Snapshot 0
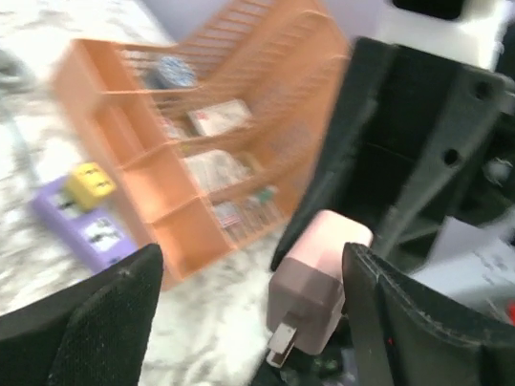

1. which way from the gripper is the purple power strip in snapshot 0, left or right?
left
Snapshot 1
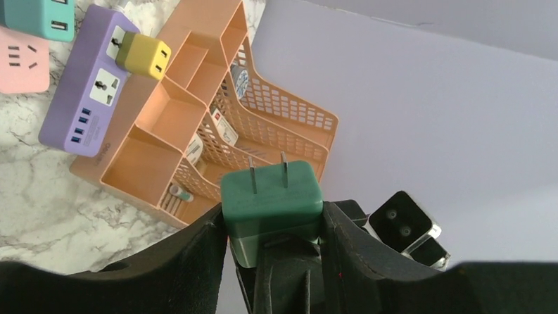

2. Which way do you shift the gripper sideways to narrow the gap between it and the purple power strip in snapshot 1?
left
